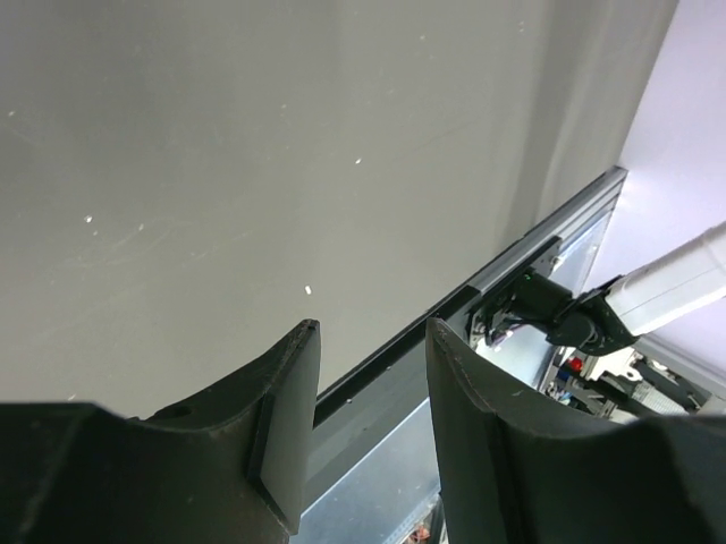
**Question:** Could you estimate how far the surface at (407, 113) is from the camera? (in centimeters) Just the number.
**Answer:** 28.2

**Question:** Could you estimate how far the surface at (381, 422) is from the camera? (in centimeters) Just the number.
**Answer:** 48.2

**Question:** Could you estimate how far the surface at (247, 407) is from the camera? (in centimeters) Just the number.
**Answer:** 7.6

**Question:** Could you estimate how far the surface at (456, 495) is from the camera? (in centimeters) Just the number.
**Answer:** 9.6

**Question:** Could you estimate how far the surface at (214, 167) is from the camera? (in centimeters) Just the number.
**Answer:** 20.6

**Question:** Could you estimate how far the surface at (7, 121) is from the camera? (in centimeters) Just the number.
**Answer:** 14.6

